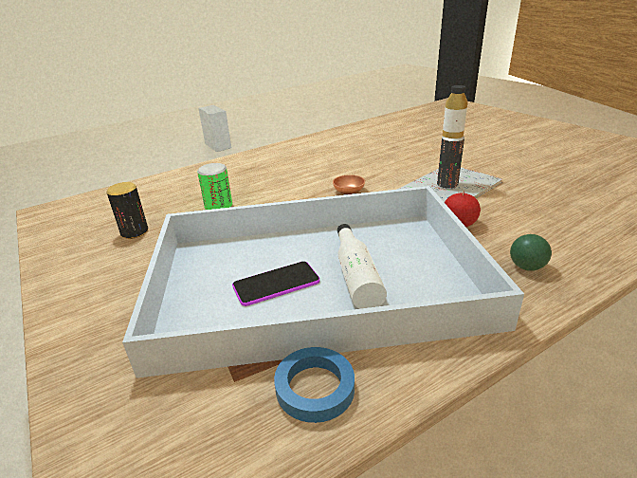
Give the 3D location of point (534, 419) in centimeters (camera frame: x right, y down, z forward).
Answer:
(67.4, 56.7, 139.6)

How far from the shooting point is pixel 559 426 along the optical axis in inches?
54.12

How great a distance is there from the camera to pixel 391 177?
1.242 metres

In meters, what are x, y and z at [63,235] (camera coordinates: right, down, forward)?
(-0.631, -0.008, 1.043)

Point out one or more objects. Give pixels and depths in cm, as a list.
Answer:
- bowl (349, 183): 119.9 cm
- bottle (359, 270): 76.1 cm
- can (449, 162): 109.6 cm

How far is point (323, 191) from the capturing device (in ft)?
3.900

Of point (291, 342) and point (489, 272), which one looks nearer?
point (291, 342)

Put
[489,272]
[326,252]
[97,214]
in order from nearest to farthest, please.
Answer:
[489,272] → [326,252] → [97,214]

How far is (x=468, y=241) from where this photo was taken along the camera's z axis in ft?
2.673

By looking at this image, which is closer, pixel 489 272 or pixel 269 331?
pixel 269 331

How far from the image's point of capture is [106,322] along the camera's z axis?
0.762m

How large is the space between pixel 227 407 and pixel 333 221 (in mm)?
518

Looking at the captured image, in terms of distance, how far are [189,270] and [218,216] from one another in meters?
0.145

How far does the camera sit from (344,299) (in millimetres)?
788

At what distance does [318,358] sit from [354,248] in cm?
24.4

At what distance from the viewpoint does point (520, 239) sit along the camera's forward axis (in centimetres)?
82.5

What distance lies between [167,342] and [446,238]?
588mm

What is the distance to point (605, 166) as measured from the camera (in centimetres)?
123.5
